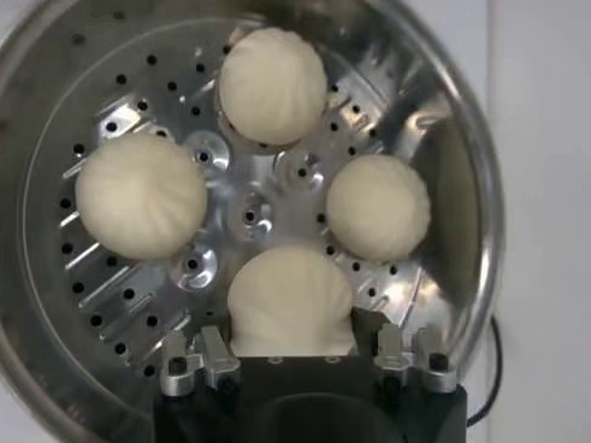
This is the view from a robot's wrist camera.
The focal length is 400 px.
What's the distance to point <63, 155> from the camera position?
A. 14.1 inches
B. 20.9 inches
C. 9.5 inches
C.
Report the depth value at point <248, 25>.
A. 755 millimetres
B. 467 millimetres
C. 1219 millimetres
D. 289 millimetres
D.
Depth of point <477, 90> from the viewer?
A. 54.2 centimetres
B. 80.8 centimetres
A.
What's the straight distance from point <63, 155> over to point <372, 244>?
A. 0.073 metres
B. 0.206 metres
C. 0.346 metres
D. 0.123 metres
B.
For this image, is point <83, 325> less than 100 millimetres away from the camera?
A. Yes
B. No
B.
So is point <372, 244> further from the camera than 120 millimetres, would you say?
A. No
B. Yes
B.
